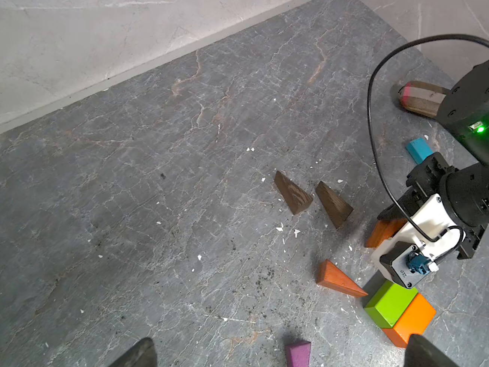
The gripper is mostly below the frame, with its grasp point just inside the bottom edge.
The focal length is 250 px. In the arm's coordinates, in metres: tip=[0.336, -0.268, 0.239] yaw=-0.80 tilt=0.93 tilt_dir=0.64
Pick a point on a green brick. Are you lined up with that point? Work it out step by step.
Green brick: pixel (390, 301)
Where the gripper would land, going straight down: (250, 345)
Offset right in the picture ~ 0.168 m
Offset up in the picture ~ 0.044 m
Picture right, in the arm's axes = (cos(yaw), sin(yaw)) = (cos(-0.80), sin(-0.80)) = (0.697, -0.717)
Picture up, in the arm's axes = (-sin(yaw), cos(yaw)) = (0.717, 0.697)
Move = offset right * picture right + offset up * picture up = 0.168 * (0.697, -0.717) + 0.044 * (0.717, 0.697) = (0.149, -0.090) m
Target = tip + move = (0.336, -0.268) + (0.149, -0.090) = (0.485, -0.358) m
Distance to move = sqrt(0.149**2 + (-0.090)**2) = 0.174 m
Lined up (within 0.02 m)? 0.174 >= 0.02, so no
